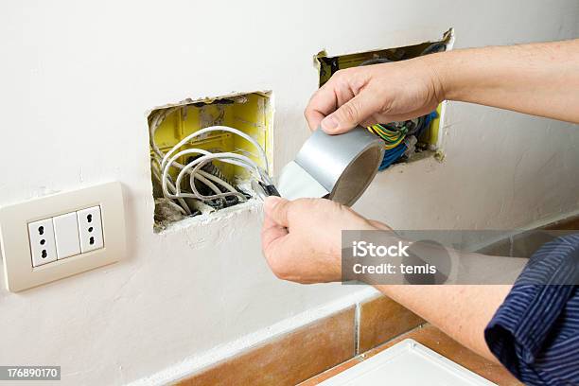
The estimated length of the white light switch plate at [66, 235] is 4.3cm.
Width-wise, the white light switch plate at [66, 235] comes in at 2.4cm.
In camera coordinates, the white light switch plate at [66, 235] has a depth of 108.7cm.
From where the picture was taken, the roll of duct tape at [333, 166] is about 106.4cm away.
